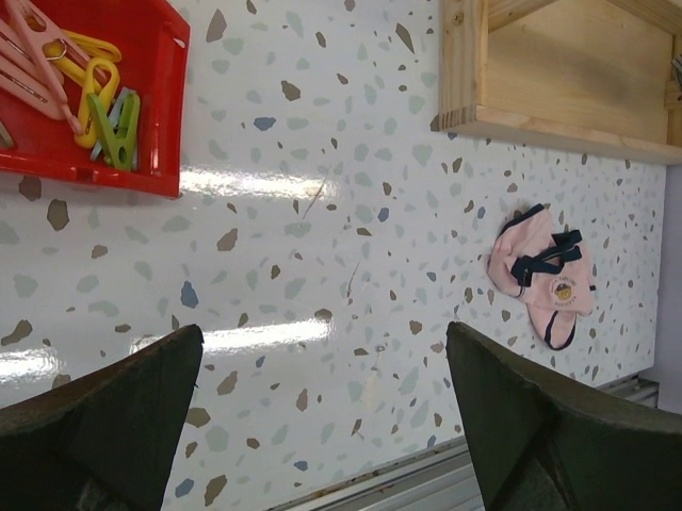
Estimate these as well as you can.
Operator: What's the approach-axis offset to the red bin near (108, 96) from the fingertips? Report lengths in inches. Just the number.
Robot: 6.8
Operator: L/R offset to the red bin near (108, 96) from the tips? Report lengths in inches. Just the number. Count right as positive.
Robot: -5.6
